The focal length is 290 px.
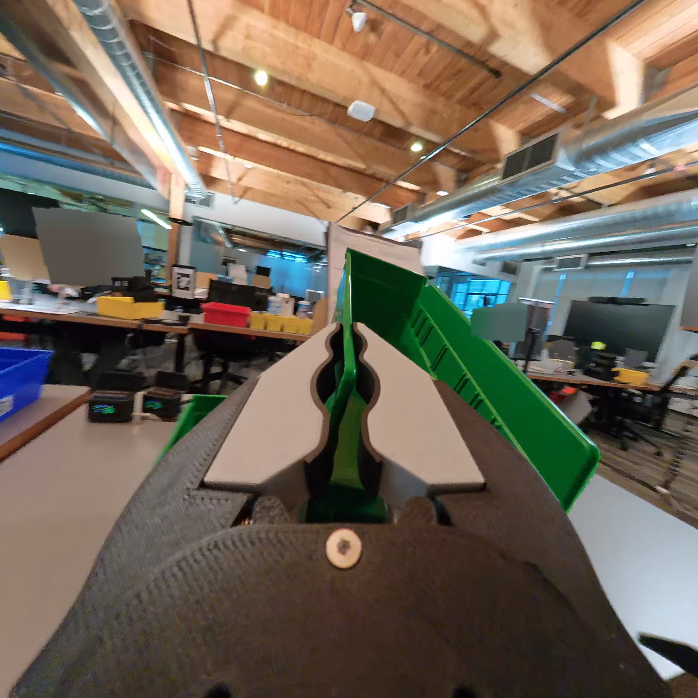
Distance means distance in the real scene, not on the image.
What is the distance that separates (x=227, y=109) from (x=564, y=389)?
545.7cm

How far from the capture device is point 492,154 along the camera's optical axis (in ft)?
11.922

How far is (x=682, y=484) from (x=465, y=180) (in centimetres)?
476.2

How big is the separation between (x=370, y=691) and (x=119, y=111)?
212.19 inches

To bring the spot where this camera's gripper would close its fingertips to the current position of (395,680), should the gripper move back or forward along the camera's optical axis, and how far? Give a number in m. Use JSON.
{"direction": "back", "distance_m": 0.115}

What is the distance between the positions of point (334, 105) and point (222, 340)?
3615 mm

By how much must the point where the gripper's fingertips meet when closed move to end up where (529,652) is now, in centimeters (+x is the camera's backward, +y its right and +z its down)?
(11.3, 2.5, 5.6)

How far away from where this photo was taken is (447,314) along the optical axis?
0.863 ft

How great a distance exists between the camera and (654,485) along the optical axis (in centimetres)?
240.8

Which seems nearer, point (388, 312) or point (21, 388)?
point (388, 312)

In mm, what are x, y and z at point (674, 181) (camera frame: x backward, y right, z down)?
(-4203, 4673, -2403)

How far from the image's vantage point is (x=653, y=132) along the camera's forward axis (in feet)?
7.009

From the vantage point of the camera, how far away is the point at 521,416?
6.19 inches

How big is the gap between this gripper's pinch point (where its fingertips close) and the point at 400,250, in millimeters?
766

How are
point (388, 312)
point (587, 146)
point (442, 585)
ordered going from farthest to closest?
1. point (587, 146)
2. point (388, 312)
3. point (442, 585)

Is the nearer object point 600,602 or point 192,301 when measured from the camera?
point 600,602

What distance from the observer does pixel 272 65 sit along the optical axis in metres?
2.769

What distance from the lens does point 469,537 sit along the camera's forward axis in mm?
52

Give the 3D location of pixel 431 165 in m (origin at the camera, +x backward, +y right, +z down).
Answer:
(-4.716, 1.326, -2.959)

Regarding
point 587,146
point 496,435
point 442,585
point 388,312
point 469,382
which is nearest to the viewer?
point 442,585

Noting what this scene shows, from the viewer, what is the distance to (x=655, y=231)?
4.476 meters

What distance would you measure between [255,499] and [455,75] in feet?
13.824

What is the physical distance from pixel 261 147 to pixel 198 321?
453.4cm

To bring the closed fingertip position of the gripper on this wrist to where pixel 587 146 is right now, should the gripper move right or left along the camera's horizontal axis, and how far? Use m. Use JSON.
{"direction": "right", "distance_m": 2.057}

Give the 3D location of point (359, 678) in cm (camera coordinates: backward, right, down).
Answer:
(-3.8, 0.1, 4.2)

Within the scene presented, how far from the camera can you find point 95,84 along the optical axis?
312.7 cm

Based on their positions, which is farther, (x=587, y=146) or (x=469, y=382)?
(x=587, y=146)
